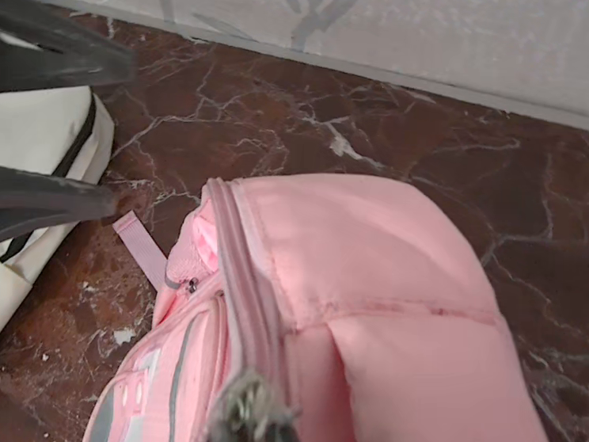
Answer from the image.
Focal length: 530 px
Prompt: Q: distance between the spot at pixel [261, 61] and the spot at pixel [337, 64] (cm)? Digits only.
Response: 9.7

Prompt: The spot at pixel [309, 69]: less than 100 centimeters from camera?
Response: yes

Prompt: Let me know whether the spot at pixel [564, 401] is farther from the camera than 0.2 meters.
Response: yes

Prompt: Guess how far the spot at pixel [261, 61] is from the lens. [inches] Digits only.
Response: 26.3

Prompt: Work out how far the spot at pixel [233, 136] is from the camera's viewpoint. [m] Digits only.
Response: 0.618

